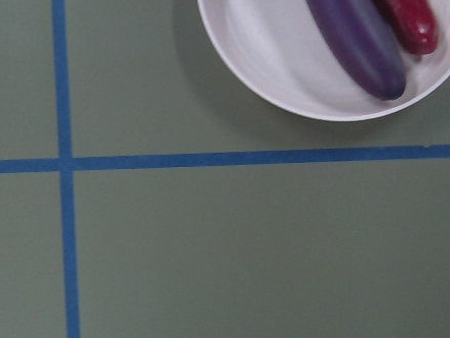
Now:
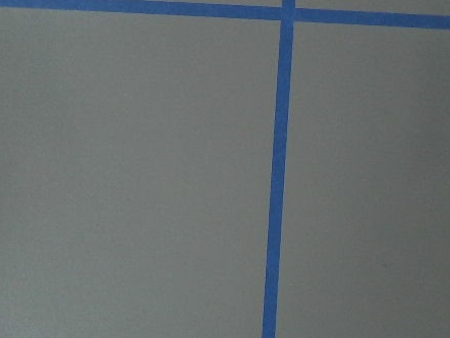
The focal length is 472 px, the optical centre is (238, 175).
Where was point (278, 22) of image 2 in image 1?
[57, 172]
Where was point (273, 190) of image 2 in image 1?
out of view
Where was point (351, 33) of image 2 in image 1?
[131, 177]
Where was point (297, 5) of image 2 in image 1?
[74, 155]
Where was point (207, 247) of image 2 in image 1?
out of view
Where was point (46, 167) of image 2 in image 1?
out of view
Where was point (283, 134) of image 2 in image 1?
[73, 284]
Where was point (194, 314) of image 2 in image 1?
out of view
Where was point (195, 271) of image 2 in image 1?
out of view
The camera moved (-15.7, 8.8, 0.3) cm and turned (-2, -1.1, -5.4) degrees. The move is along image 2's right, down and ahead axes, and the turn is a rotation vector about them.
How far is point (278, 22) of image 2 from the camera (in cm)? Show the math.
Same point in image 1: (57, 172)
Lens distortion: small
Corrected for the turn = (57, 172) rotated by (2, 1.1, 5.4) degrees = (69, 139)
Parallax in x = 69 - 278 = -209 px
Pixels from centre = 69 - 238 = -169 px
Depth = (focal length * move right - pixels from centre * move ahead) / parallax = (472 * (-15.7) - (-169) * 0.3) / (-209) = (-7410.4 - (-50.7)) / (-209) = -7359.7 / (-209) = 35.2 cm
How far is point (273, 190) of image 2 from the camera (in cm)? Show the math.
Same point in image 1: out of view, so can't triangulate
Estimated depth ≈ 35.7 cm
